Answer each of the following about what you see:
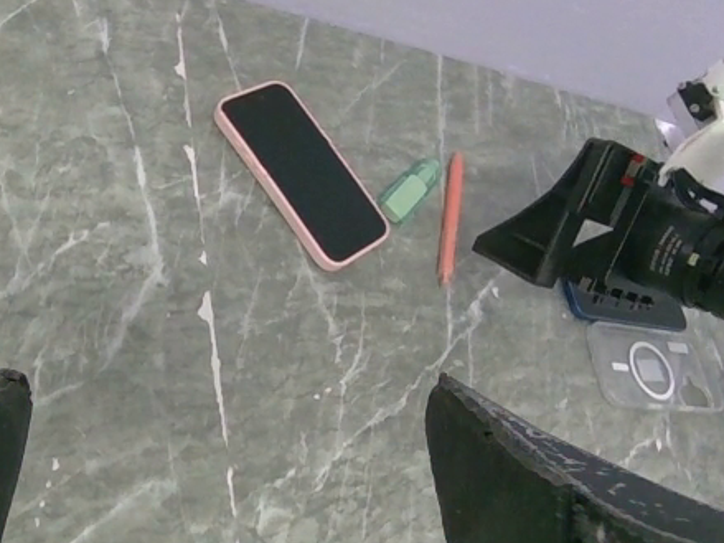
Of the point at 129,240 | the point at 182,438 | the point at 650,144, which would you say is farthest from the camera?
the point at 650,144

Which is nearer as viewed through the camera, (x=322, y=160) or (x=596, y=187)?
(x=596, y=187)

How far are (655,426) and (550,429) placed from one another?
130mm

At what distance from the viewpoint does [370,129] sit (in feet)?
2.01

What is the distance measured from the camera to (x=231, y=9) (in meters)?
0.58

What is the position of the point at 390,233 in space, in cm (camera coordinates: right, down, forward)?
(2.0, -2.9, 57.1)

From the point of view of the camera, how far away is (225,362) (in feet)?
1.44

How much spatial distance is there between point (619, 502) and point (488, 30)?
2.236 ft

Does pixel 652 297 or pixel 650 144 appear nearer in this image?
pixel 652 297

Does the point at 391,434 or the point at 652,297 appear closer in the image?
the point at 391,434

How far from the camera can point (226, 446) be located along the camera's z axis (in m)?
0.41

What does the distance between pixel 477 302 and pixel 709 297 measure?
0.580 feet

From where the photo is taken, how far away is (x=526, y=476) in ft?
0.32

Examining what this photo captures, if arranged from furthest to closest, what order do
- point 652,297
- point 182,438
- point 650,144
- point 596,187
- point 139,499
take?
point 650,144, point 652,297, point 596,187, point 182,438, point 139,499

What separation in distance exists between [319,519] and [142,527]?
0.11 metres

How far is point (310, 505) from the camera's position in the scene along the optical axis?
1.407ft

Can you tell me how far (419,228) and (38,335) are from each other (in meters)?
0.32

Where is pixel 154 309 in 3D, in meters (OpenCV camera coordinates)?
(-0.129, 0.023, 0.426)

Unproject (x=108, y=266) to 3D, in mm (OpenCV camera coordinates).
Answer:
(-156, -3, 421)

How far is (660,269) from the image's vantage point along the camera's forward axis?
0.48m

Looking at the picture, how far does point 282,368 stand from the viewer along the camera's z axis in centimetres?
46.0

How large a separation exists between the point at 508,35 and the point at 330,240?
1.096 feet

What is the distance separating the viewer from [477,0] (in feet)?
2.21
